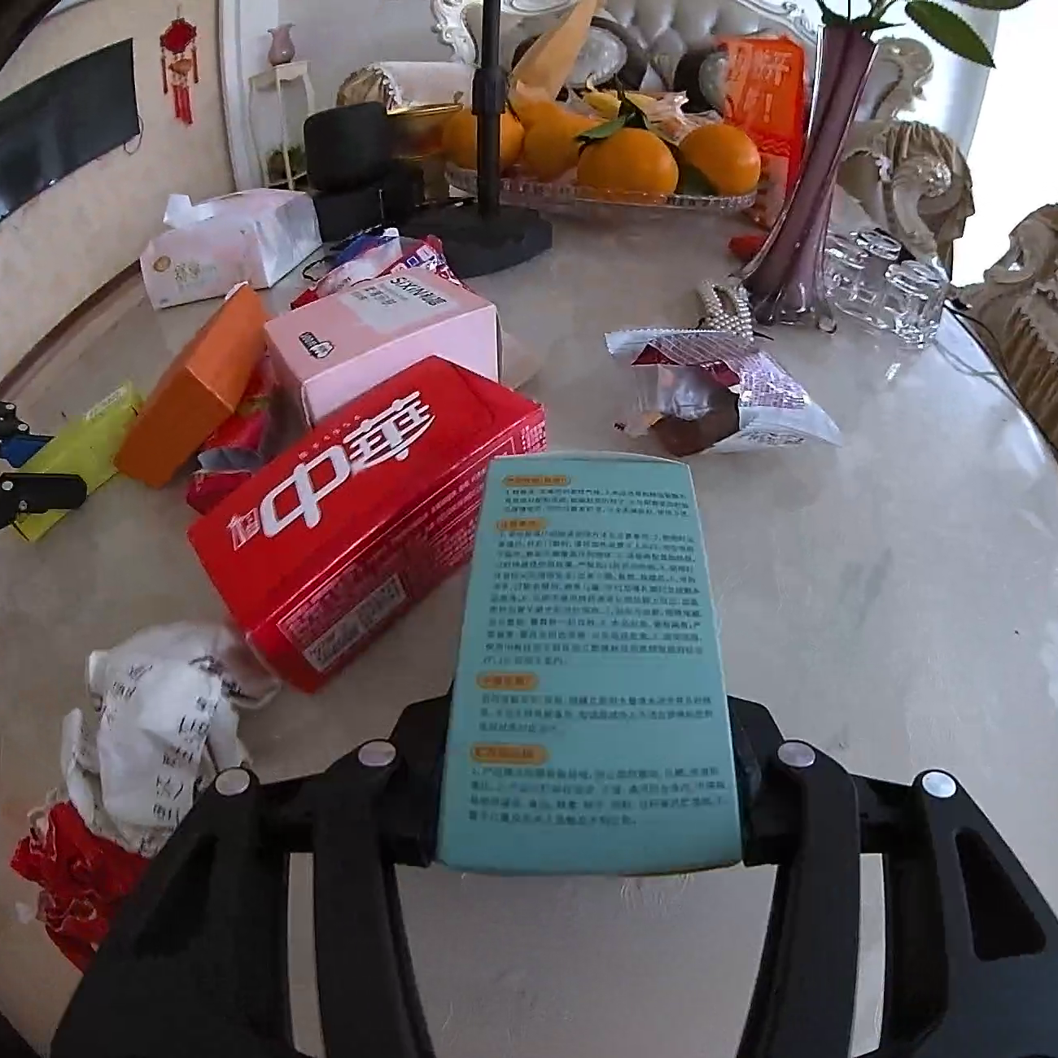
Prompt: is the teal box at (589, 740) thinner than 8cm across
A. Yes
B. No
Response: A.

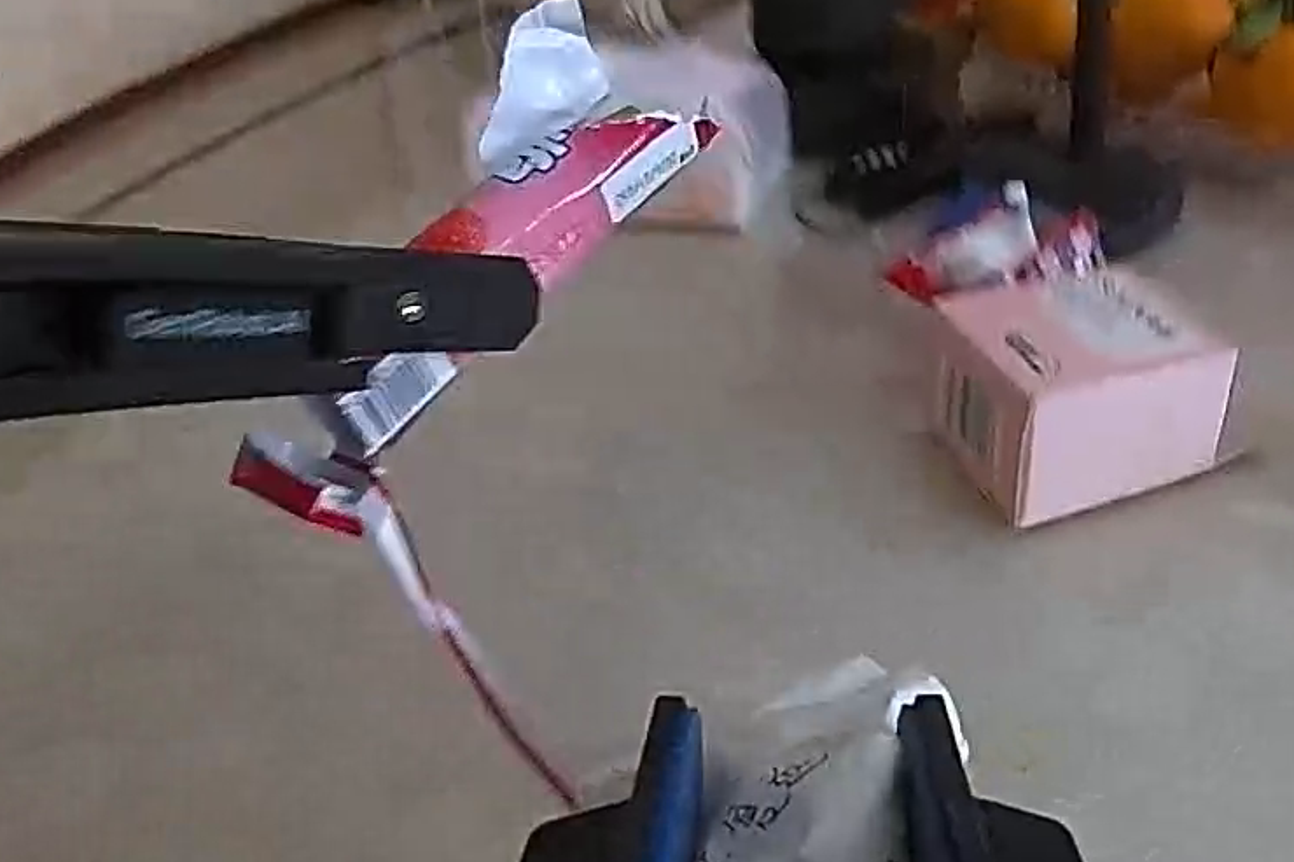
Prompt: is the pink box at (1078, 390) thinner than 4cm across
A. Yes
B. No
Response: B.

